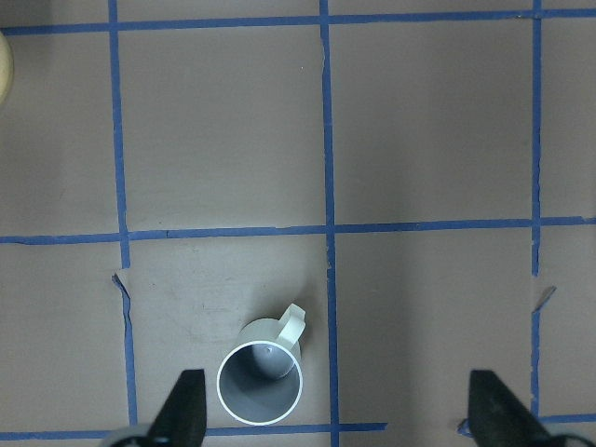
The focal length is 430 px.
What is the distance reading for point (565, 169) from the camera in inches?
19.81

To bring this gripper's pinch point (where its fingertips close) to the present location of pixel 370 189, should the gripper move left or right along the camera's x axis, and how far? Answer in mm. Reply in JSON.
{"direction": "right", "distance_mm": 68}

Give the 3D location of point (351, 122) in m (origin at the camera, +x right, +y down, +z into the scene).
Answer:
(0.059, -0.118, 0.497)

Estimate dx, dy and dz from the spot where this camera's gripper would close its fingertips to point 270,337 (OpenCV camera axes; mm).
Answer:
(-42, 54, 268)

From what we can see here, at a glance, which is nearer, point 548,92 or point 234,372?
point 234,372

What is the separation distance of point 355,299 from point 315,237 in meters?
0.088

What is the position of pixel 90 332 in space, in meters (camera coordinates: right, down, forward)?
(-0.247, 0.127, 0.508)

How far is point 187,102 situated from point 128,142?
81 mm

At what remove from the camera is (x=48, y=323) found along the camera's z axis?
1.663ft

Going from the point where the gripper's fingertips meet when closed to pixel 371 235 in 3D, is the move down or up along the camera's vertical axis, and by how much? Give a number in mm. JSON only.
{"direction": "up", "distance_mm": 46}

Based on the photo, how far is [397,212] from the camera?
50.3 centimetres

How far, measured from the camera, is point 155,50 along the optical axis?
1.609 feet

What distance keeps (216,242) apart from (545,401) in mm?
438

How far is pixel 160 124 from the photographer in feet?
1.624

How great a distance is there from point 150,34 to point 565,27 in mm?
475

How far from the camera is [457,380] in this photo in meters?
0.516

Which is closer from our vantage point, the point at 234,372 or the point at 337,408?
the point at 234,372

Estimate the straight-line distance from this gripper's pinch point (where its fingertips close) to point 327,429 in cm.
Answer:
40.4

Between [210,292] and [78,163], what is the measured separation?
213 mm

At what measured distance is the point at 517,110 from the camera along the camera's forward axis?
49.8 centimetres

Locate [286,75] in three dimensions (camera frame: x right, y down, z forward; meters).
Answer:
(-0.016, -0.171, 0.493)

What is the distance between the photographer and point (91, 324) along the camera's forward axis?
507 mm

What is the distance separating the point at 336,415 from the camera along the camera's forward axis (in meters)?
0.517

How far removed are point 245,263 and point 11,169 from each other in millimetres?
290

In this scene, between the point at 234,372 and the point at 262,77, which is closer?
the point at 234,372
